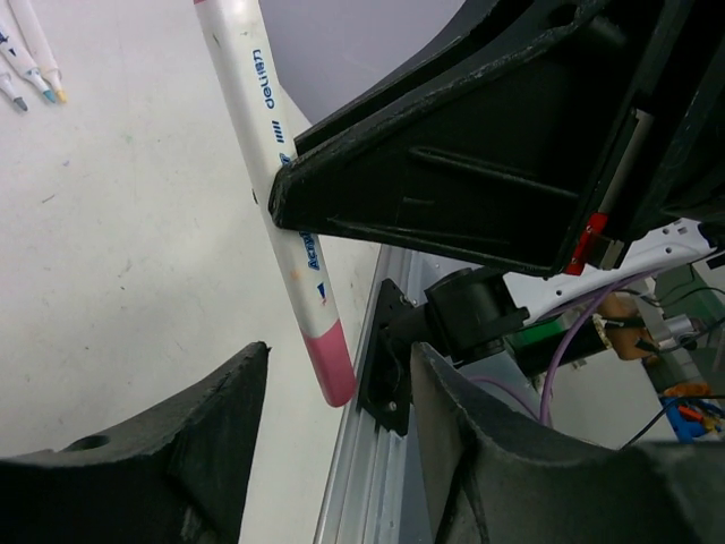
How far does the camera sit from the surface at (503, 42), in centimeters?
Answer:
roughly 10.9 cm
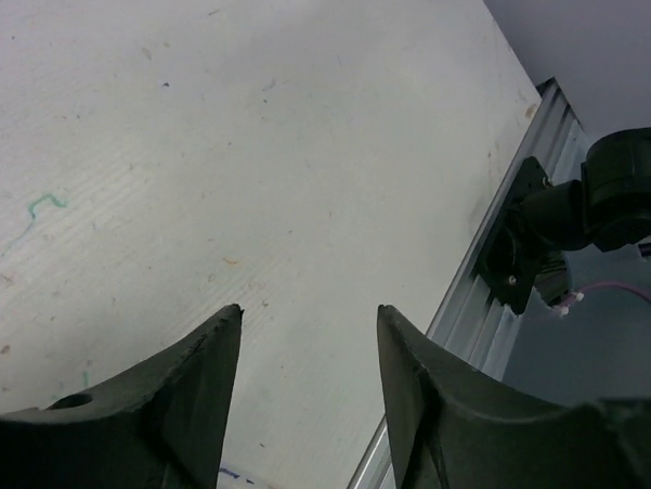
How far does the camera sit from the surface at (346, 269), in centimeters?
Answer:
roughly 29.5 cm
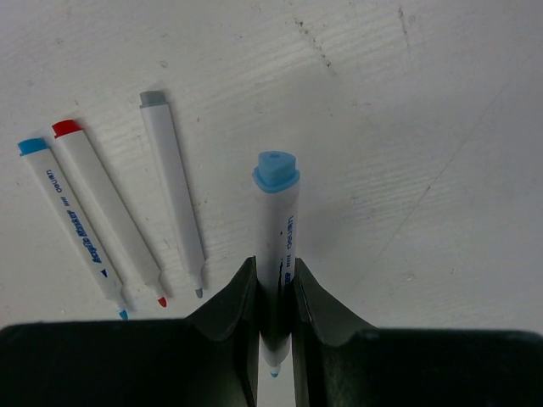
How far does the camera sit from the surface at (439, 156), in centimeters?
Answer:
roughly 16.0 cm
